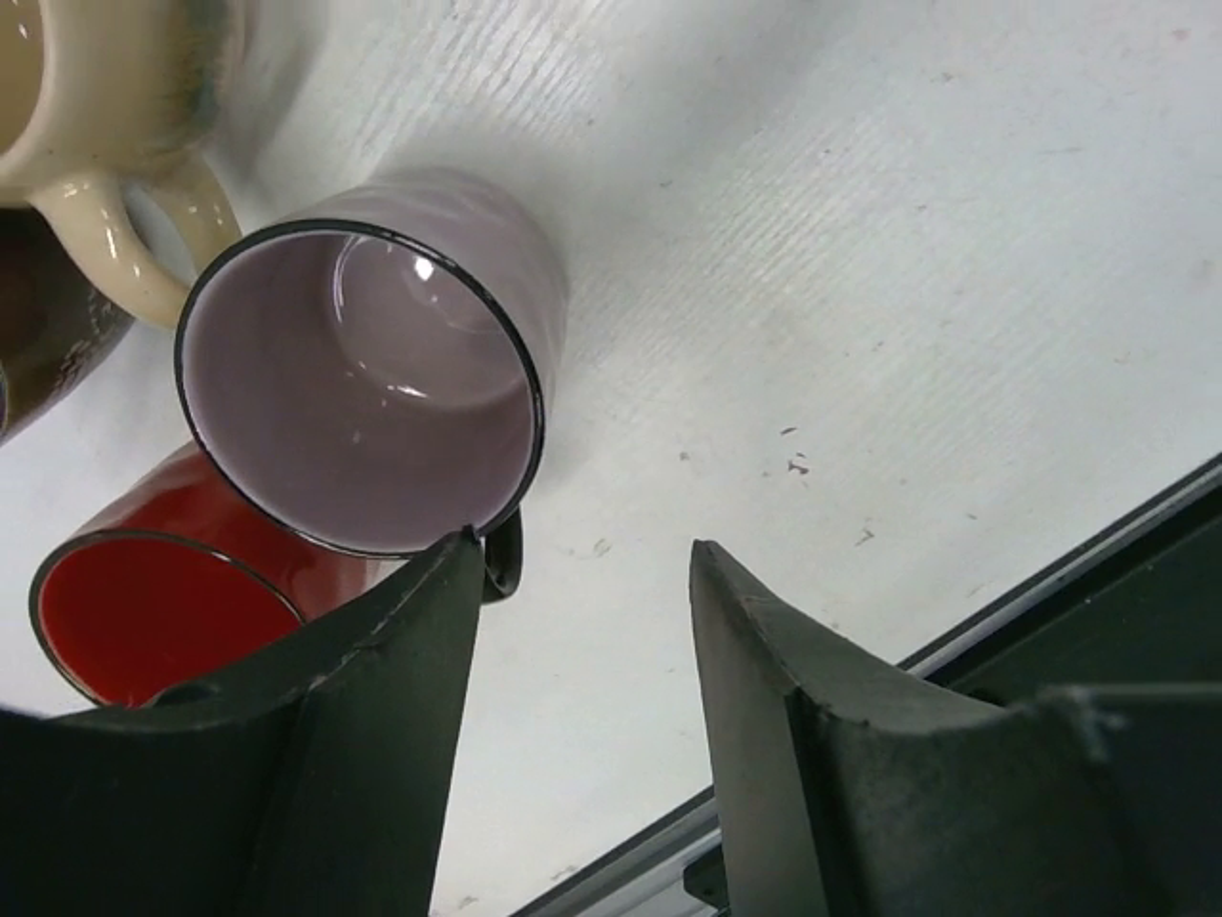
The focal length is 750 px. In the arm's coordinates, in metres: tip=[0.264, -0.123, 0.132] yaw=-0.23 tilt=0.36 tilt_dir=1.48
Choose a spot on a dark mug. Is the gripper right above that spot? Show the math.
Dark mug: pixel (62, 325)
Going straight down, the gripper lands at: (617, 334)
Gap right in the image ≈ -0.147 m
Gap up in the image ≈ 0.022 m
Image right, in the arm's axes = (cos(yaw), sin(yaw)) = (cos(-0.23), sin(-0.23)) = (0.974, -0.228)
Image up, in the arm's axes = (-sin(yaw), cos(yaw)) = (0.228, 0.974)
Move = gap right × image right + gap up × image up = -0.147 × (0.974, -0.228) + 0.022 × (0.228, 0.974) = (-0.138, 0.055) m
Goal = tip + move = (0.264, -0.123) + (-0.138, 0.055) = (0.126, -0.068) m
Length of the move = √((-0.138)² + 0.055²) = 0.149 m
Lined up (within 0.02 m)? 0.149 ≥ 0.02, so no
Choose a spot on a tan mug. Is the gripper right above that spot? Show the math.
Tan mug: pixel (111, 85)
Going straight down, the gripper lands at: (617, 334)
Gap right in the image ≈ -0.100 m
Gap up in the image ≈ 0.081 m
Image right, in the arm's axes = (cos(yaw), sin(yaw)) = (cos(-0.23), sin(-0.23)) = (0.974, -0.228)
Image up, in the arm's axes = (-sin(yaw), cos(yaw)) = (0.228, 0.974)
Move = gap right × image right + gap up × image up = -0.100 × (0.974, -0.228) + 0.081 × (0.228, 0.974) = (-0.079, 0.102) m
Goal = tip + move = (0.264, -0.123) + (-0.079, 0.102) = (0.185, -0.021) m
Length of the move = √((-0.079)² + 0.102²) = 0.129 m
Lined up (within 0.02 m)? 0.129 ≥ 0.02, so no
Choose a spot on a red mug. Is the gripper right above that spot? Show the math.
Red mug: pixel (180, 581)
Going straight down, the gripper lands at: (617, 334)
Gap right in the image ≈ -0.157 m
Gap up in the image ≈ -0.083 m
Image right, in the arm's axes = (cos(yaw), sin(yaw)) = (cos(-0.23), sin(-0.23)) = (0.974, -0.228)
Image up, in the arm's axes = (-sin(yaw), cos(yaw)) = (0.228, 0.974)
Move = gap right × image right + gap up × image up = -0.157 × (0.974, -0.228) + (-0.083) × (0.228, 0.974) = (-0.172, -0.045) m
Goal = tip + move = (0.264, -0.123) + (-0.172, -0.045) = (0.092, -0.168) m
Length of the move = √((-0.172)² + (-0.045)²) = 0.178 m
Lined up (within 0.02 m)? 0.178 ≥ 0.02, so no
